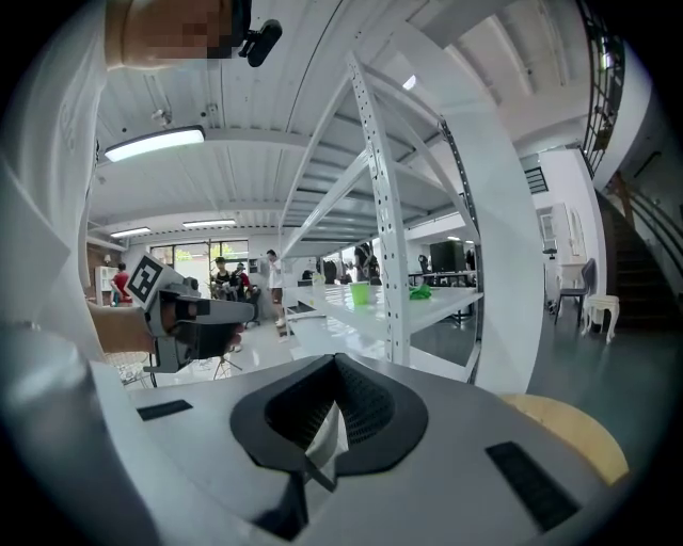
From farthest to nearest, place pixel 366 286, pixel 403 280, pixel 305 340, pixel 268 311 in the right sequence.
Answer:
pixel 268 311
pixel 305 340
pixel 366 286
pixel 403 280

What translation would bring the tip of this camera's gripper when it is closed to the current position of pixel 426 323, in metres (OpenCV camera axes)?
(0.215, 0.067, 0.247)

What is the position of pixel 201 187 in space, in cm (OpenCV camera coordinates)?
(-245.6, -153.8, 211.8)

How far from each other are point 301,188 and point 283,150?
1.292 m

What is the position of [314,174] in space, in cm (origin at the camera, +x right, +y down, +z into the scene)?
(-18.4, -70.9, 103.3)

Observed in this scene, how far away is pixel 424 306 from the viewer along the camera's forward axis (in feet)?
1.485

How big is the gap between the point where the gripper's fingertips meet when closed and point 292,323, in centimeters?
182.6

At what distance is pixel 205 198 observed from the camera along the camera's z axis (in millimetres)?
2467

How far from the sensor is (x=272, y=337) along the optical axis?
2910 millimetres

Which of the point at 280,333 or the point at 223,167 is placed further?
the point at 280,333

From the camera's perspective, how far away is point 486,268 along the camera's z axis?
50.1 centimetres

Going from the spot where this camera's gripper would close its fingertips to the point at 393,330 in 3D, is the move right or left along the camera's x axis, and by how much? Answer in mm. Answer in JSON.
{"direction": "right", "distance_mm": 119}

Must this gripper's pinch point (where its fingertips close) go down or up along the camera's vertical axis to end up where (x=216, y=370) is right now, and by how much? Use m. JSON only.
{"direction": "down", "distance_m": 1.212}

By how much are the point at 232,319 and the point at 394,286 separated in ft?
0.931

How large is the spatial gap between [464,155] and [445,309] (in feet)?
2.067

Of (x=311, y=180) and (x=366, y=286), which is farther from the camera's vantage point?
(x=311, y=180)

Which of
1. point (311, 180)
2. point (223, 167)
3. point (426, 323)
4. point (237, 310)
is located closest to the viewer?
point (237, 310)

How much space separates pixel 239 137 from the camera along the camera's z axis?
1300mm

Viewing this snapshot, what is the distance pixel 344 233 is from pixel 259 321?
12.477 ft

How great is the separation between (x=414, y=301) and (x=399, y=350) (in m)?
0.263

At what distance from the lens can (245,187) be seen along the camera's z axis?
2515 mm

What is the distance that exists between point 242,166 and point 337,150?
82.13 inches

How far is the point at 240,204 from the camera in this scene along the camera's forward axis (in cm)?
291.3

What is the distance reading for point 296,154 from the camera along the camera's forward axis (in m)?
1.951

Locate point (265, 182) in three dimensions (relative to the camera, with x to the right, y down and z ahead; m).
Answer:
(-1.345, -1.638, 2.521)

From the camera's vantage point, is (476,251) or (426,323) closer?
(426,323)

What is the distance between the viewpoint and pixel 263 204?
3106 millimetres
